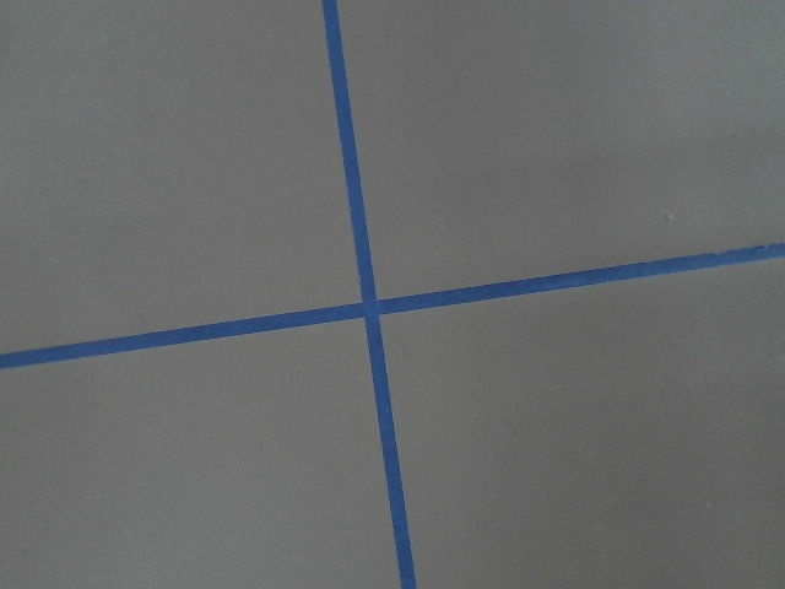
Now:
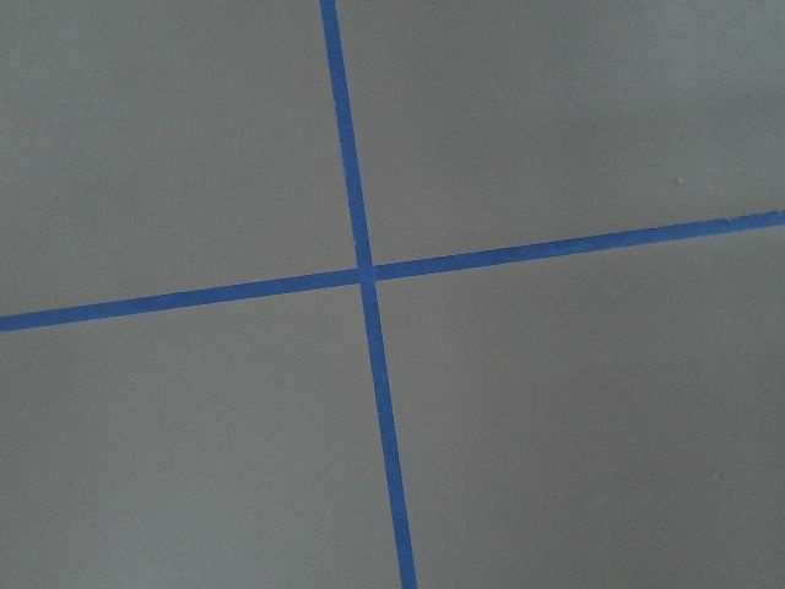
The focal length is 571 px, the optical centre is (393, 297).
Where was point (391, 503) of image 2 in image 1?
[396, 531]
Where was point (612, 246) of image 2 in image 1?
[606, 280]
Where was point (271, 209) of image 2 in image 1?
[279, 246]
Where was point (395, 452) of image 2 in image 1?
[399, 480]
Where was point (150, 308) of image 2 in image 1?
[162, 342]
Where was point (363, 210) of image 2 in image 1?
[367, 247]
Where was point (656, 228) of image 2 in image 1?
[648, 263]
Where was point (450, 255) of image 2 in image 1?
[451, 290]
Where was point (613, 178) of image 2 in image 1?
[606, 215]
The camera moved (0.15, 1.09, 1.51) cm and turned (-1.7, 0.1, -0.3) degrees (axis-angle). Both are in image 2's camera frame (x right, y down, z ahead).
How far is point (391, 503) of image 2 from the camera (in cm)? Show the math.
Same point in image 1: (396, 531)
Lens distortion: small
Without the rotation = (396, 531) rotated by (1.7, -0.1, 0.3) degrees = (394, 511)
Shift in y = 511 - 503 = 8 px, too small to triangulate
Depth ≈ 36.9 cm
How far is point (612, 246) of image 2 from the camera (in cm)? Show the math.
Same point in image 1: (606, 280)
Lens distortion: small
Without the rotation = (606, 280) rotated by (1.7, -0.1, 0.3) degrees = (605, 264)
Shift in y = 264 - 246 = 18 px
Pixels from centre = 264 - 297 = -33 px
Depth = (focal length × move down - pixels from centre × move ahead) / shift = (571 × 1.09 - (-33) × 1.51) / 18 = (622.39 - (-49.83)) / 18 = 672.22 / 18 = 37.3 cm
